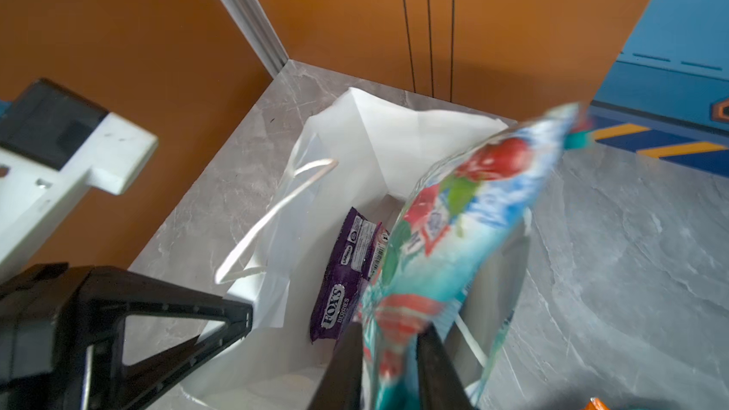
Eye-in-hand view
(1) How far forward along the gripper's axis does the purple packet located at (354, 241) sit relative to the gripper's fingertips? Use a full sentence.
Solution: Only counting the approach direction, the purple packet located at (354, 241) is forward of the fingertip plane by 192 mm.
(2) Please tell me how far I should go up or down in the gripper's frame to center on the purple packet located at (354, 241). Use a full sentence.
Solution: The up/down offset of the purple packet located at (354, 241) from the tool axis, in the gripper's own frame, is 119 mm down.
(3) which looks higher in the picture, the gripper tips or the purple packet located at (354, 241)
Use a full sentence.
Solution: In the picture, the purple packet located at (354, 241) appears higher than the gripper tips.
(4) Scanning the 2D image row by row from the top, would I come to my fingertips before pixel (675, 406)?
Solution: Yes.
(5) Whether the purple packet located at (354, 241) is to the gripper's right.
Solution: no
